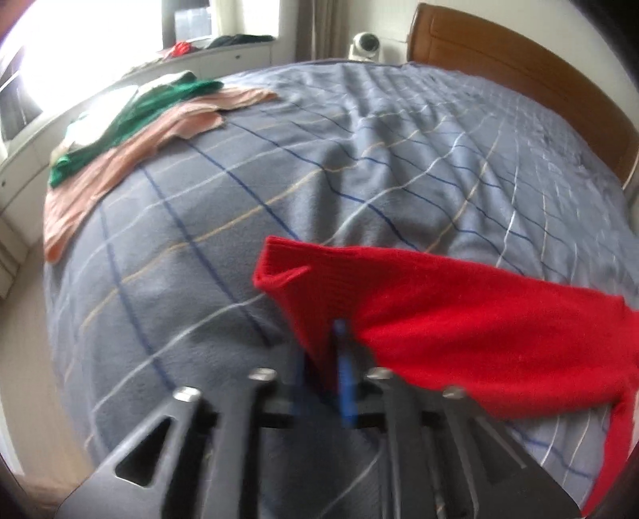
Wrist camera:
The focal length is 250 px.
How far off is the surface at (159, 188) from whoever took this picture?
In camera coordinates, the surface at (159, 188) has a depth of 15.1 cm.
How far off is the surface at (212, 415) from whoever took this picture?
In camera coordinates, the surface at (212, 415) has a depth of 6.1 cm.
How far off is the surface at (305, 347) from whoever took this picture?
In camera coordinates, the surface at (305, 347) has a depth of 9.5 cm.
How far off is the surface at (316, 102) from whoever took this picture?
In camera coordinates, the surface at (316, 102) has a depth of 28.2 cm.
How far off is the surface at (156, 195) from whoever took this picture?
In camera coordinates, the surface at (156, 195) has a depth of 14.7 cm.
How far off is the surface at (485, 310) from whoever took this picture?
In camera coordinates, the surface at (485, 310) has a depth of 10.5 cm.
